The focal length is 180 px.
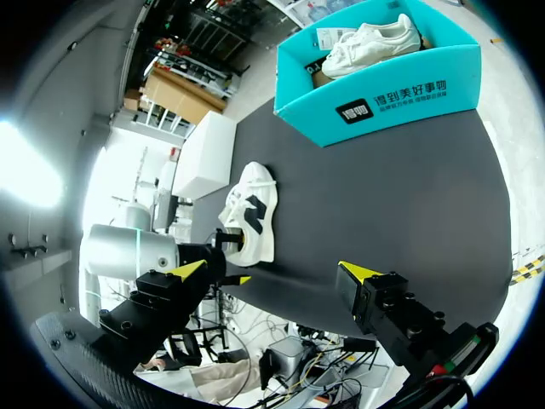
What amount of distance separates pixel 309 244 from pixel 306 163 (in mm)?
191

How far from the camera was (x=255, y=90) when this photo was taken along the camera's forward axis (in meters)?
2.366

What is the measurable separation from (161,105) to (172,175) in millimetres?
2390

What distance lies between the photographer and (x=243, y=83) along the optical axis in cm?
280.5

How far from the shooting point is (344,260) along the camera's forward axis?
1.024 feet

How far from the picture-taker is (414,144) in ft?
0.805

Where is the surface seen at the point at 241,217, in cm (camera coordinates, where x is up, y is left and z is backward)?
(-3.9, 7.7, -42.1)

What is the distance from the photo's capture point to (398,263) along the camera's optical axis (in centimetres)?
23.8

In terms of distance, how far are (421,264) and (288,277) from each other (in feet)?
0.963

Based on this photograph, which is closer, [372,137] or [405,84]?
[405,84]

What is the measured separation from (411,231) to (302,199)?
25.1 centimetres

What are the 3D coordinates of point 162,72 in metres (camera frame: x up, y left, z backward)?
(2.317, 2.005, -2.142)

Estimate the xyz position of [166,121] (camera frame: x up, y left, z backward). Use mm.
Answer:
(2235, 3015, -4061)

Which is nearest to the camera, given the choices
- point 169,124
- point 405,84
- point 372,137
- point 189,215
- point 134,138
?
point 405,84

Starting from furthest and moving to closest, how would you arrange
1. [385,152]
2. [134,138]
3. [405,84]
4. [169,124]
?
[169,124] > [134,138] > [385,152] > [405,84]

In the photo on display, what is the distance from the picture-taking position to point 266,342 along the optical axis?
1286mm

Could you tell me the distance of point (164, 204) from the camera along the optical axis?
1751 millimetres

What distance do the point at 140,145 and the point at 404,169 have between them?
5299 mm

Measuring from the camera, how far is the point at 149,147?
12.686ft

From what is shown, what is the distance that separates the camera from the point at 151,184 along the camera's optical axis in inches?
129.90

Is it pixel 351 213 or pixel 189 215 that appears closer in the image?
pixel 351 213

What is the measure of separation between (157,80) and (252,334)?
403.8 cm

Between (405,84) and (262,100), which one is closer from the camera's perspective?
(405,84)
